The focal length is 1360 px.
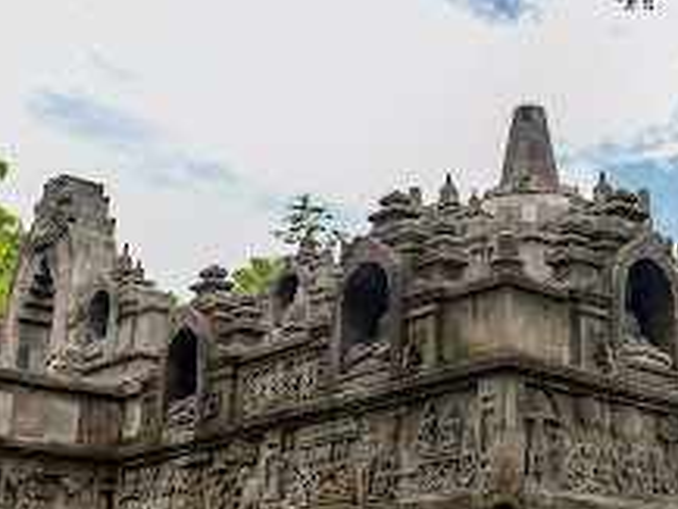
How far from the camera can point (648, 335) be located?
14049mm

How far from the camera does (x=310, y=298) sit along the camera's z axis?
24277mm

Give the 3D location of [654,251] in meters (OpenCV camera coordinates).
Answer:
(3.29, -0.02, 13.88)

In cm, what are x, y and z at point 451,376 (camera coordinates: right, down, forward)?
(104, 111, 1247)

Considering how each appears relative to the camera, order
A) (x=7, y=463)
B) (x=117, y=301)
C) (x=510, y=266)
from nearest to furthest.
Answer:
(x=510, y=266) → (x=7, y=463) → (x=117, y=301)

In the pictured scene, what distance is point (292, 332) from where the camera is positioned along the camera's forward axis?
15.1 metres

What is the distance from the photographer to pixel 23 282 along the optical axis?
2505 cm

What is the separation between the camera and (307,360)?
14716 mm

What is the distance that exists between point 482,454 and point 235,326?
4796 millimetres

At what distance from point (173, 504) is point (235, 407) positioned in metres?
1.34

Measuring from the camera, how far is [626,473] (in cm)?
1269

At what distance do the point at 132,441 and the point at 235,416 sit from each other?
2.02m

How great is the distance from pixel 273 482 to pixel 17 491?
3.53 m

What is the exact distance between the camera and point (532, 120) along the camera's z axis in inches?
995

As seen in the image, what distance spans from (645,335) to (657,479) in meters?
1.73

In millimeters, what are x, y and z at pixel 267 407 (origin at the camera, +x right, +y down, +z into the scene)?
(-744, 1644, 15037)

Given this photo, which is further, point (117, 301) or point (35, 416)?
point (117, 301)

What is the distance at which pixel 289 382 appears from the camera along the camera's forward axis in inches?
587

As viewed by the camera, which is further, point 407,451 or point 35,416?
point 35,416

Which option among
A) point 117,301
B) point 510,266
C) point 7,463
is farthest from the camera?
point 117,301

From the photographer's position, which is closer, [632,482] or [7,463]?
[632,482]

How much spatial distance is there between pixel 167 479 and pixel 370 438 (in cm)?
357

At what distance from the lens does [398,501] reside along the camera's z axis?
1268 centimetres
